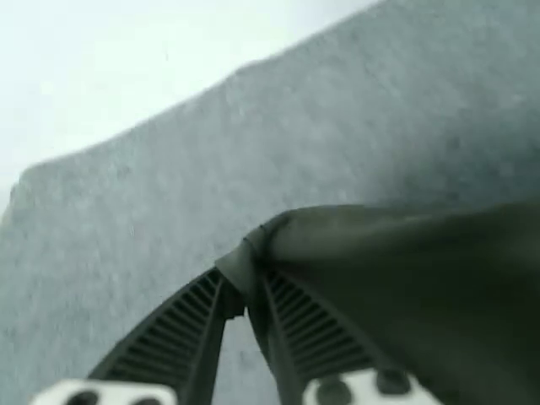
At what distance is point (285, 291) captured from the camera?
113 millimetres

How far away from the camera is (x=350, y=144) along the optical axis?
350mm

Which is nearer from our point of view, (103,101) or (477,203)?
(477,203)

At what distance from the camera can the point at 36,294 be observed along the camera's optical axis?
449mm

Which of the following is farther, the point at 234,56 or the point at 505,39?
the point at 234,56

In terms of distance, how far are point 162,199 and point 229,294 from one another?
0.319 meters

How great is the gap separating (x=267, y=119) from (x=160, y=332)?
0.327 meters

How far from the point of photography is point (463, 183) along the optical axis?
30.0 cm

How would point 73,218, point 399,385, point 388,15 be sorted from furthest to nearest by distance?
point 73,218
point 388,15
point 399,385

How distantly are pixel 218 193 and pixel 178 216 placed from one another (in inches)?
2.04

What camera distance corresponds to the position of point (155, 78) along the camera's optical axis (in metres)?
0.429

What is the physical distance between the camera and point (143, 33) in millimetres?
381

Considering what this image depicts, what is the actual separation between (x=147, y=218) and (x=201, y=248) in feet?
0.271

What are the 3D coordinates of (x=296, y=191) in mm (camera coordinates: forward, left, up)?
(356, -26, 11)

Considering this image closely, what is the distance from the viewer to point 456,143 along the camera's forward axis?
31.3cm

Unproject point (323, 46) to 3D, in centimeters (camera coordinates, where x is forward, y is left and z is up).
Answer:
(40.0, -5.7, 16.4)

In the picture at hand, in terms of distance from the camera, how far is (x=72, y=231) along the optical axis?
1.508 ft
